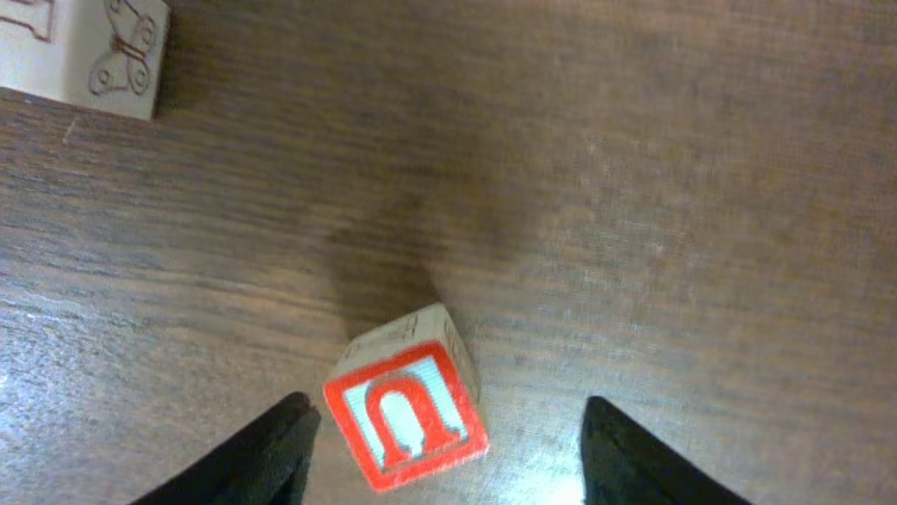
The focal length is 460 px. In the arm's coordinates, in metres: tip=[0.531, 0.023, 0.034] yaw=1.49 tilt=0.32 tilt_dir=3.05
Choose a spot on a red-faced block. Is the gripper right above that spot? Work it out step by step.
Red-faced block: at (402, 385)
Going straight down, the gripper lands at: (443, 389)
Error right in the picture ≈ -0.010 m
Error up in the picture ≈ 0.000 m
Picture right, in the arm's axes = (cos(yaw), sin(yaw)) = (cos(1.49), sin(1.49)) = (0.081, 0.997)
Picture up, in the arm's axes = (-sin(yaw), cos(yaw)) = (-0.997, 0.081)
Move = error right × picture right + error up × picture up = -0.010 × (0.081, 0.997) + 0.000 × (-0.997, 0.081) = (-0.001, -0.010) m
New position = tip + move = (0.531, 0.023) + (-0.001, -0.010) = (0.530, 0.013) m
Length of the move = √((-0.001)² + (-0.010)²) = 0.010 m
Lined up (within 0.02 m)? 0.010 < 0.02, so yes
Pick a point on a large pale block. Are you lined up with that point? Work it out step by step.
Large pale block: at (81, 46)
Going straight down, the gripper lands at: (443, 389)
Error right in the picture ≈ -0.076 m
Error up in the picture ≈ 0.076 m
Picture right, in the arm's axes = (cos(yaw), sin(yaw)) = (cos(1.49), sin(1.49)) = (0.081, 0.997)
Picture up, in the arm's axes = (-sin(yaw), cos(yaw)) = (-0.997, 0.081)
Move = error right × picture right + error up × picture up = -0.076 × (0.081, 0.997) + 0.076 × (-0.997, 0.081) = (-0.082, -0.070) m
New position = tip + move = (0.531, 0.023) + (-0.082, -0.070) = (0.449, -0.047) m
Length of the move = √((-0.082)² + (-0.070)²) = 0.108 m
Lined up (within 0.02 m)? 0.108 ≥ 0.02, so no
